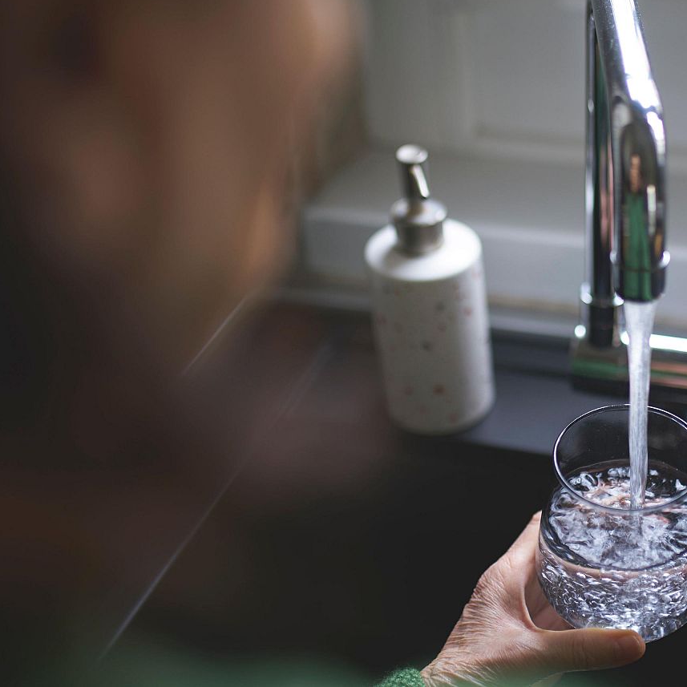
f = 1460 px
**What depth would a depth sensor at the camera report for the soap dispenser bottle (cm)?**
84.7 centimeters

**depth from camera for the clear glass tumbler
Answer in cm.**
70.0 centimeters

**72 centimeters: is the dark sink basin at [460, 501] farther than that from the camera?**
yes

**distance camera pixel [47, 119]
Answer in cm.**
71.0 centimeters

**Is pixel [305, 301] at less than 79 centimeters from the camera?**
no

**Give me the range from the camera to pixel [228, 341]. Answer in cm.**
94.2 centimeters

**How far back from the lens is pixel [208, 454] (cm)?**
90.6 centimeters

